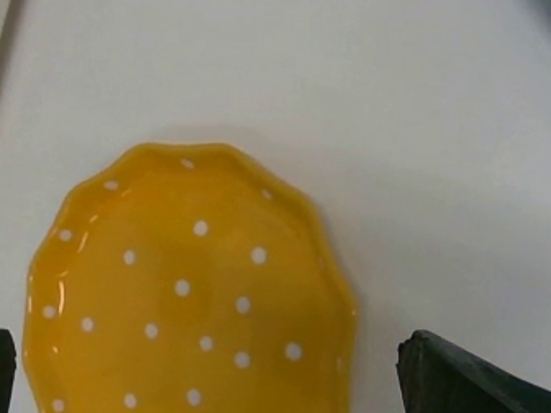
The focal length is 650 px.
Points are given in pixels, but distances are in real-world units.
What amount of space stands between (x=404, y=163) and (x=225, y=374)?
13.1cm

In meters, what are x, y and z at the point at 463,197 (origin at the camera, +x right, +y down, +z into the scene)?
(0.080, -0.003, 0.286)

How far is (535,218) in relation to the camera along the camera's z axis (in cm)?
27.4

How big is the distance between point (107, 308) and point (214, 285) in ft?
0.22

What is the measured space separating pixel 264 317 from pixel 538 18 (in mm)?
175

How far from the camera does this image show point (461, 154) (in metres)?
0.29

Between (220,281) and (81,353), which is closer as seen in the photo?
(220,281)

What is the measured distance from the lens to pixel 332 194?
31.0cm

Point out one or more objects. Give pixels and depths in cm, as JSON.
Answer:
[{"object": "dotted yellow plate", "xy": [191, 325], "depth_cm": 32.3}]

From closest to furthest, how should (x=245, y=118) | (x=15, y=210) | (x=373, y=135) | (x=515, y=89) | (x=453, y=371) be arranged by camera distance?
(x=453, y=371) → (x=515, y=89) → (x=373, y=135) → (x=245, y=118) → (x=15, y=210)

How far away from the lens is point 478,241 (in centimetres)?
28.1

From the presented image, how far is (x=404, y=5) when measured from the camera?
307 mm

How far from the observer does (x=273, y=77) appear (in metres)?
0.33

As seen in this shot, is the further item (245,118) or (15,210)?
(15,210)

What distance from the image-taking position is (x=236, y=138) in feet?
1.10

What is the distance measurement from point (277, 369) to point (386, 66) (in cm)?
14.9

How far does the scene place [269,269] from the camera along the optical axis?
309mm

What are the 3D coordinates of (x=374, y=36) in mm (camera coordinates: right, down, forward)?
(45, -79, 311)
